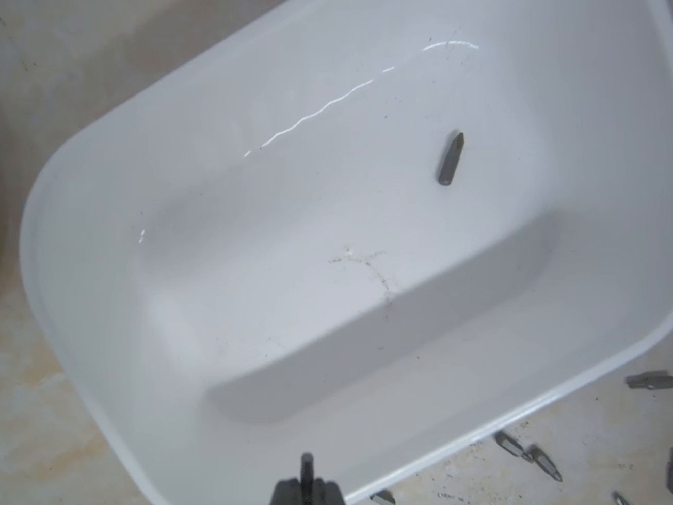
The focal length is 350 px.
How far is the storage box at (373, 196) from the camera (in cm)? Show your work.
Actual size ≈ 16.3 cm
Endpoints: (275, 9), (497, 430)
Apparent size = √((497 − 275)² + (430 − 9)²) = 476 px
Depth = focal length × actual size / apparent size = 350 × 16.3 / 476 = 12.0 cm
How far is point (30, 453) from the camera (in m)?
0.204
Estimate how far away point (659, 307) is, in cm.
12.7
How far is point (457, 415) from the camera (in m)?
0.145
